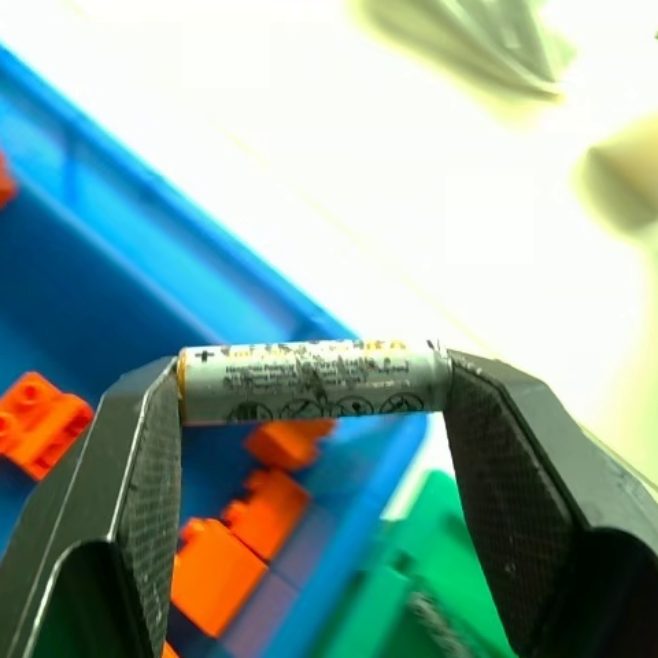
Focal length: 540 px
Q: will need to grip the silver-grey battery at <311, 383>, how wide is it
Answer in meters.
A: 0.014 meters
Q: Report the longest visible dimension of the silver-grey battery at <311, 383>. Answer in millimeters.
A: 47 millimeters
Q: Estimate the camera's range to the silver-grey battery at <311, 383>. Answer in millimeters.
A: 96 millimeters
